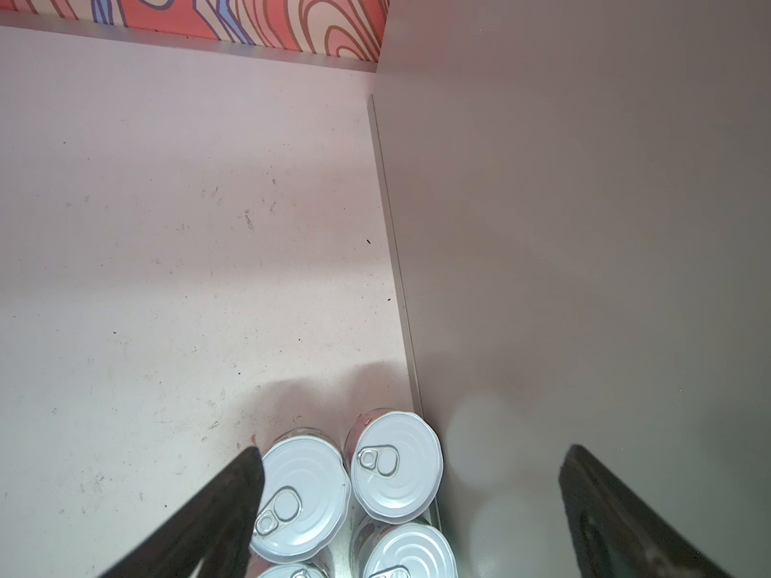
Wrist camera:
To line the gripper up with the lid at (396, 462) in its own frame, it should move 1 cm to the left and 14 cm down.
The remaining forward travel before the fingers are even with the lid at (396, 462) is 11 cm.
